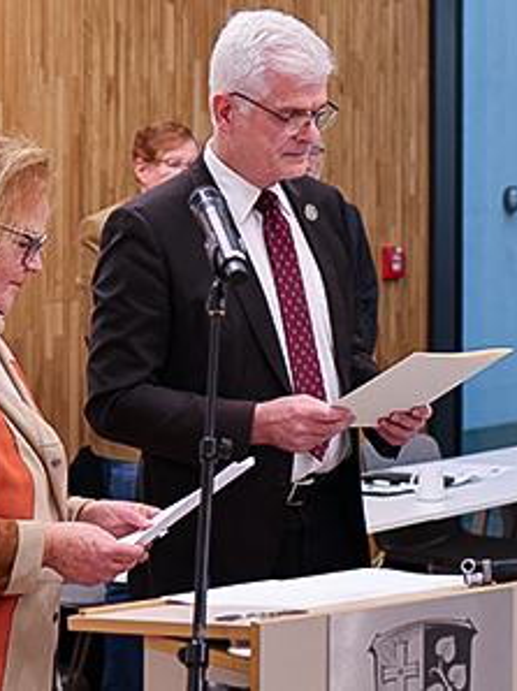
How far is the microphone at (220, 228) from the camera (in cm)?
195.1
